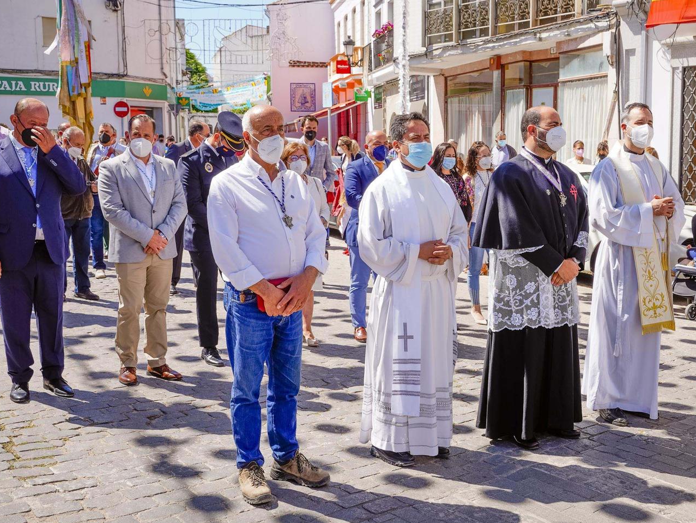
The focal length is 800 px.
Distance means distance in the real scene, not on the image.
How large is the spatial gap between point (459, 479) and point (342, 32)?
123 feet

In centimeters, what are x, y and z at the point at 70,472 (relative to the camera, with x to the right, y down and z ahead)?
(-163, 123, 485)

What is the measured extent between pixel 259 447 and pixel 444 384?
3.90ft

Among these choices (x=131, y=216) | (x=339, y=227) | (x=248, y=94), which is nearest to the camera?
(x=131, y=216)

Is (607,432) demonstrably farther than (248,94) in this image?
No

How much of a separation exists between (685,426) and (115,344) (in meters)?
4.77

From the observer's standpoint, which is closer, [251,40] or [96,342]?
[96,342]

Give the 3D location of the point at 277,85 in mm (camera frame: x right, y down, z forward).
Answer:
(-3857, -9702, 43976)

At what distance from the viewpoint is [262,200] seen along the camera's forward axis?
168 inches

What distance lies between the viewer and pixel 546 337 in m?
5.18

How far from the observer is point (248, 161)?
14.3ft

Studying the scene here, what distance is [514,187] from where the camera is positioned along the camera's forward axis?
5089 millimetres

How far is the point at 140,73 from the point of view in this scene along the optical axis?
36218 mm

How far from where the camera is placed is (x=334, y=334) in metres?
8.41

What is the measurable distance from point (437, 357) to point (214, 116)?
43000mm

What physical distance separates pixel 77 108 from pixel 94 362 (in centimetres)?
282

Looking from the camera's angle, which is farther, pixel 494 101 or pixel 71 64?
pixel 494 101

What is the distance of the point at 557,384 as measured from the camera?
523 centimetres

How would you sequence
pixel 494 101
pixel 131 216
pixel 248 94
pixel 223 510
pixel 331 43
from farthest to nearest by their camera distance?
1. pixel 331 43
2. pixel 248 94
3. pixel 494 101
4. pixel 131 216
5. pixel 223 510

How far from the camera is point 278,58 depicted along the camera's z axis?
4389 cm

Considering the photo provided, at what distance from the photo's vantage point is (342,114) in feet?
128

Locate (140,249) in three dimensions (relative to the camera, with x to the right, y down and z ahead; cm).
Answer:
(-163, -10, 643)

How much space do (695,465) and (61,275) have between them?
4.73 metres
